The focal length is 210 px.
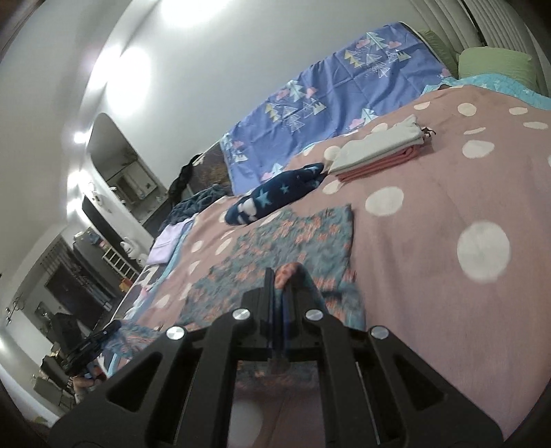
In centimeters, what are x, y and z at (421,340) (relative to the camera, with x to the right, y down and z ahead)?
(13.9, 11.8, 14.0)

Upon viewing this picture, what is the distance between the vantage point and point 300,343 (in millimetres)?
70

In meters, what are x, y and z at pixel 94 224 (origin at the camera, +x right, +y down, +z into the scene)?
(-3.854, 0.153, 3.255)

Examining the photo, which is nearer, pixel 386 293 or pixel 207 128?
pixel 386 293

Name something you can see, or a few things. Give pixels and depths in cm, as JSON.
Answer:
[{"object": "floral garment", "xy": [293, 238], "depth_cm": 42.1}]

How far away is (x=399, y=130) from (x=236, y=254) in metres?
0.493

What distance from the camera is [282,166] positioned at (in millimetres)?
1205

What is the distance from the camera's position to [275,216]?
1.852ft

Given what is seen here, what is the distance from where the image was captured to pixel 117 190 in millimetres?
3045

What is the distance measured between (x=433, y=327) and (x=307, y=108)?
1.177 metres

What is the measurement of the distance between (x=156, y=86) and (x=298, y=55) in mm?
1289

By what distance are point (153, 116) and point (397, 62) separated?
2.006 meters

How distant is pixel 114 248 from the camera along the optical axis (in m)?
3.494

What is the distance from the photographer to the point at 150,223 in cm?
302.2

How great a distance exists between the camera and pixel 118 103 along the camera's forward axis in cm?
156.8

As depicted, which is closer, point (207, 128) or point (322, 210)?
point (322, 210)

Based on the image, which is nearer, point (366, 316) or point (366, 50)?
point (366, 316)

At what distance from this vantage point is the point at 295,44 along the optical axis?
102.9cm
